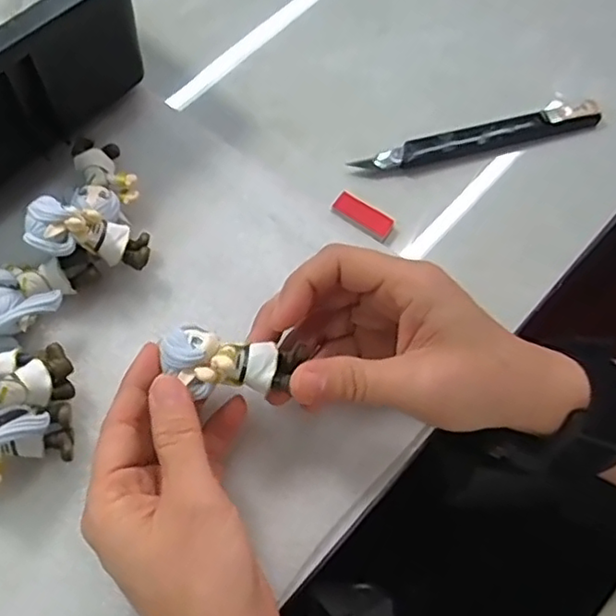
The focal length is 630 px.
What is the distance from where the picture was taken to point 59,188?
35.3 centimetres

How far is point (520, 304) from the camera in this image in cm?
35.4

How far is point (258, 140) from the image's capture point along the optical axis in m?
0.377

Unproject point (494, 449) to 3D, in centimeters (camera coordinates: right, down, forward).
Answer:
(8.7, 6.8, 32.1)

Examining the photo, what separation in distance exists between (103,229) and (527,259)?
0.226 metres

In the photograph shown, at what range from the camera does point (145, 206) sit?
348 mm

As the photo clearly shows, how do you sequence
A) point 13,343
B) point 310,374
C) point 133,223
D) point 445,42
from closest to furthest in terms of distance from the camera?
point 310,374, point 13,343, point 133,223, point 445,42

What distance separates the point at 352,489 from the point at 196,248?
0.148 metres

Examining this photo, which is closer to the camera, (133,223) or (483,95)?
(133,223)

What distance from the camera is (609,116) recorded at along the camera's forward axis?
398mm

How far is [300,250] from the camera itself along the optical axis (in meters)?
0.345

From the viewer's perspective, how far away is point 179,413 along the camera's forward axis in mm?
250

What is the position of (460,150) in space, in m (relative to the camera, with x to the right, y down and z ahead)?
(0.085, -0.092, 0.378)

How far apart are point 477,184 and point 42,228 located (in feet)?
0.778

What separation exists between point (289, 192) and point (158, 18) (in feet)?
0.605

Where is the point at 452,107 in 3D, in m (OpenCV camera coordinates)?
(0.084, -0.122, 0.395)

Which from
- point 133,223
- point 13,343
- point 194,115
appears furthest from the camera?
point 194,115

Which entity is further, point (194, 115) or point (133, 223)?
point (194, 115)

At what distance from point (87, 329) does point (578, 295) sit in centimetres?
42.3

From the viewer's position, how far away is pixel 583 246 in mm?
360

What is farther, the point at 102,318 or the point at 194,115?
the point at 194,115

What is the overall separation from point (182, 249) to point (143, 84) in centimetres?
13.3

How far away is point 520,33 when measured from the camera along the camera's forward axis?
0.431 meters
